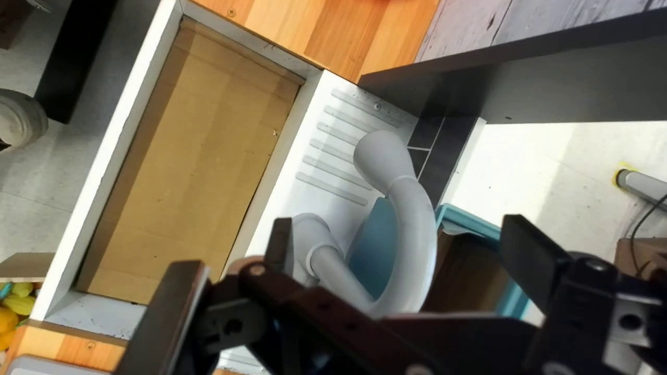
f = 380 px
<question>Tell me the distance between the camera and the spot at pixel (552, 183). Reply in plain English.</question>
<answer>Roughly 1.189 m.</answer>
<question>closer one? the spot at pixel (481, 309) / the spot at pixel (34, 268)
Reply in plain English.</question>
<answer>Closer: the spot at pixel (481, 309)</answer>
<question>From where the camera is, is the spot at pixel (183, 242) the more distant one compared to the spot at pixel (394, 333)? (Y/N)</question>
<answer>Y</answer>
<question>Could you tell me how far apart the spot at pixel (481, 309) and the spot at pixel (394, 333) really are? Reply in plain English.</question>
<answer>About 0.222 m, straight-line.</answer>
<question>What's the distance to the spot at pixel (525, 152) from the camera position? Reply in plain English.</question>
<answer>Close to 1.147 m.</answer>
